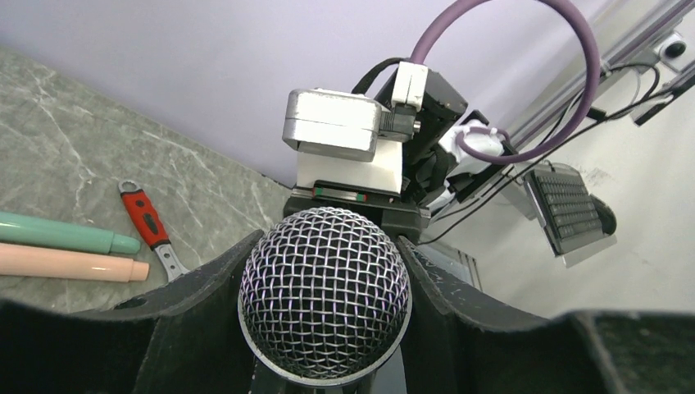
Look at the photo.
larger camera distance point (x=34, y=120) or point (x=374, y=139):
Point (x=34, y=120)
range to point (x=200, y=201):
631 mm
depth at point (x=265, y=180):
762 mm
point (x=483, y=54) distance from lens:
645 mm
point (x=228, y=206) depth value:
659 mm
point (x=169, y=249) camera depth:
530 mm
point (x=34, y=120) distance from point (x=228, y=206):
323 mm
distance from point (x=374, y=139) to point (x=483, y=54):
596 mm
